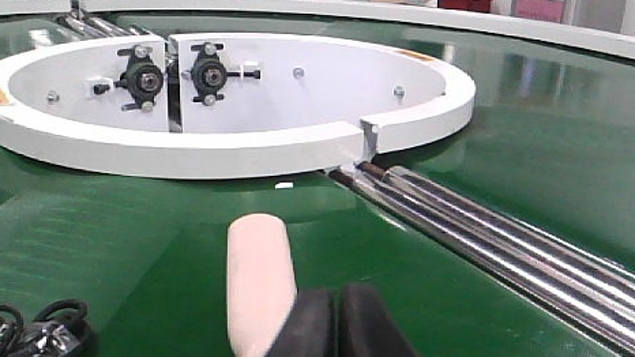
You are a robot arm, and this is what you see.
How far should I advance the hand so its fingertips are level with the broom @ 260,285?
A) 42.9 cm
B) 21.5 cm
B)
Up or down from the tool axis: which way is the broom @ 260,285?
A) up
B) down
B)
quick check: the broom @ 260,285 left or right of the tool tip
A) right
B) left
B)
